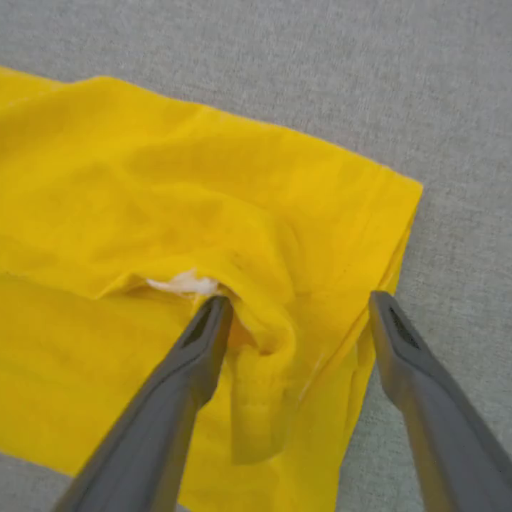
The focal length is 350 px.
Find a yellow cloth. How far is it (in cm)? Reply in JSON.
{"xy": [44, 190], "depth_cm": 13.1}
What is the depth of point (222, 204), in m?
0.127
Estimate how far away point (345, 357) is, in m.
0.126
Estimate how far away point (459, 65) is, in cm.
15.6
